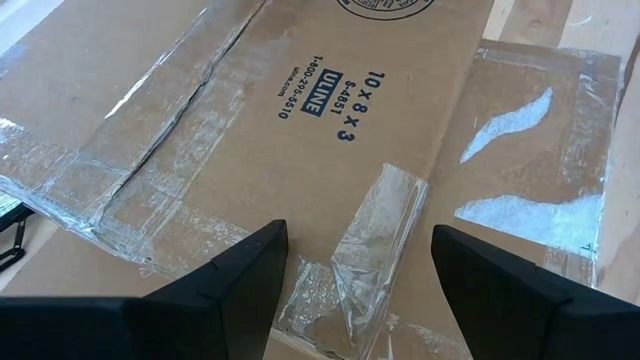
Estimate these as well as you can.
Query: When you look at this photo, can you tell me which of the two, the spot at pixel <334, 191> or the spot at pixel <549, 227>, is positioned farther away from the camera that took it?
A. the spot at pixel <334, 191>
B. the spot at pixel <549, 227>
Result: B
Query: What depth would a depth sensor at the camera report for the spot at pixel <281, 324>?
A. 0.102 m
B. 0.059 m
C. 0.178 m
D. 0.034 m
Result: A
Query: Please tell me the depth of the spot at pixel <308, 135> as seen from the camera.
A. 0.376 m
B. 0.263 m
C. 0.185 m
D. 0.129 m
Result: D
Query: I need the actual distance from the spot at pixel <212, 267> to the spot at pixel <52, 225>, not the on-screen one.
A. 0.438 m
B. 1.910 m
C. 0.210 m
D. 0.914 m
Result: C
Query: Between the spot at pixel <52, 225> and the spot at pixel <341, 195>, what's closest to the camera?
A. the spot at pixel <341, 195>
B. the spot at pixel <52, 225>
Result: A
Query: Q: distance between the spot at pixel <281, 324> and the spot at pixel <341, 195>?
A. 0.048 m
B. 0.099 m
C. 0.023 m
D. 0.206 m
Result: A
